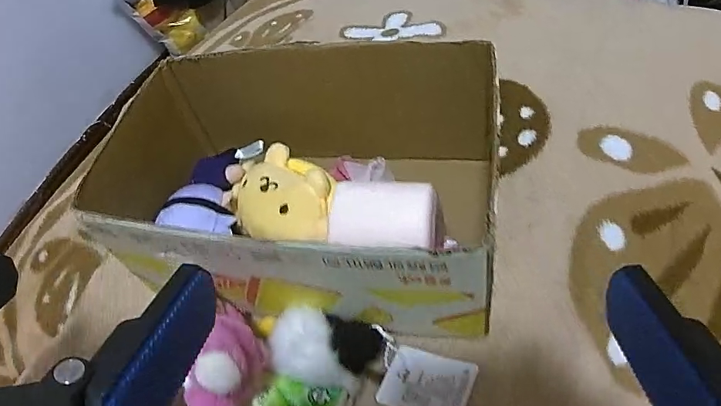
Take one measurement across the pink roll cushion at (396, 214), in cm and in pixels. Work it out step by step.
Real size ≈ 5.3 cm
Opposite edges: (329, 213), (440, 216)
Size in pixels = √((440 − 329)² + (216 − 213)²) = 111 px
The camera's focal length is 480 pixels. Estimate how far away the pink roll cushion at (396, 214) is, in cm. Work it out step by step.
Depth = focal length × real size / size in pixels = 480 × 5.3 / 111 = 22.9 cm
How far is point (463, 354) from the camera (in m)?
0.256
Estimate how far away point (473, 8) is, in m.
0.538
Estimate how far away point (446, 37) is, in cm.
48.9
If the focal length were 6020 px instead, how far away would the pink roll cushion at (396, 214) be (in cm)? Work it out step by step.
Depth = focal length × real size / size in pixels = 6020 × 5.3 / 111 = 287.4 cm
